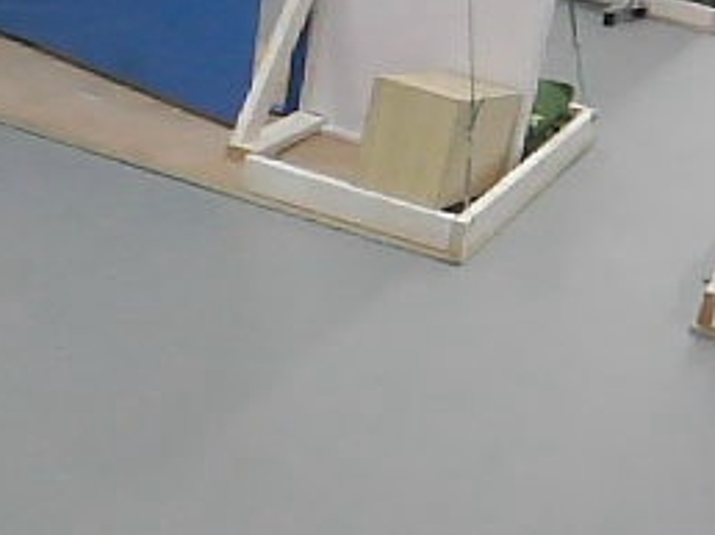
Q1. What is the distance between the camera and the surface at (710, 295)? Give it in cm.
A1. 270.4 centimetres

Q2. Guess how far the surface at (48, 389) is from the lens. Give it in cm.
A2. 214.8 centimetres

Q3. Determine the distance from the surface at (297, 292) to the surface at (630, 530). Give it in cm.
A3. 84.7 centimetres

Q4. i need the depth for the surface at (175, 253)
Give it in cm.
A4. 267.9 centimetres

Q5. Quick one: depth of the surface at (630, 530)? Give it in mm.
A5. 2018 millimetres

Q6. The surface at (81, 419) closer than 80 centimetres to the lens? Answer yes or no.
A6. no

